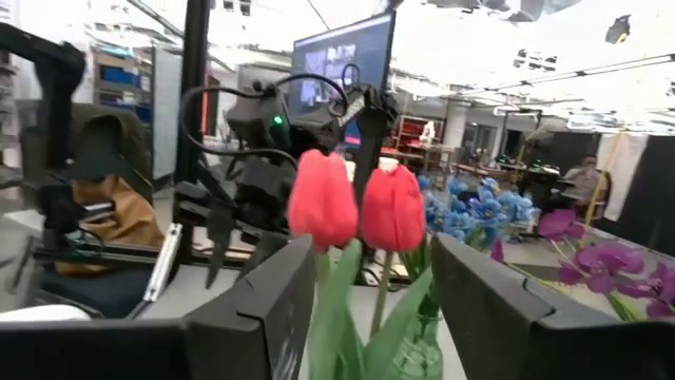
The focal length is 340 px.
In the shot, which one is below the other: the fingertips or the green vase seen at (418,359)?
the green vase seen at (418,359)

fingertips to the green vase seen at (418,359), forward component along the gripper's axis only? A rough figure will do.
230 millimeters

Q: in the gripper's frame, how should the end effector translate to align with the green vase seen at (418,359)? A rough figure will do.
85 millimeters right / 291 millimeters down

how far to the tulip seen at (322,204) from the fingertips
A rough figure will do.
51 millimeters

